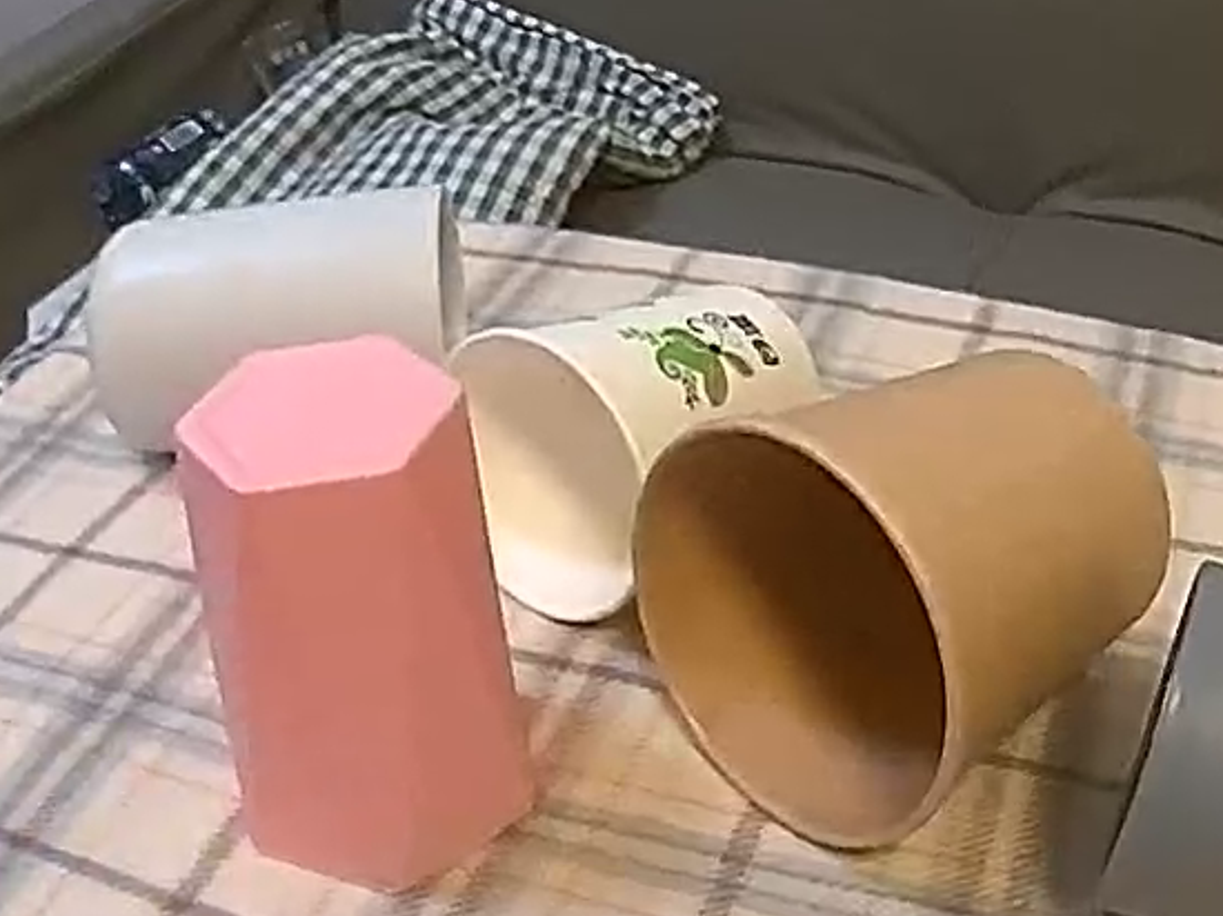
Hey, how wide's the pink hexagonal cup @ (332, 501)? Report lengths in cm. Answer: 5.3 cm
Next: the white paper cup @ (185, 301) or the pink hexagonal cup @ (332, 501), which is closer to the camera? Answer: the pink hexagonal cup
Between the pink hexagonal cup @ (332, 501) and the white paper cup @ (185, 301), how far is it? Report lengths in cm. Answer: 15.8 cm
What's the physical length of the pink hexagonal cup @ (332, 501)? Report lengths in cm. Answer: 10.6 cm
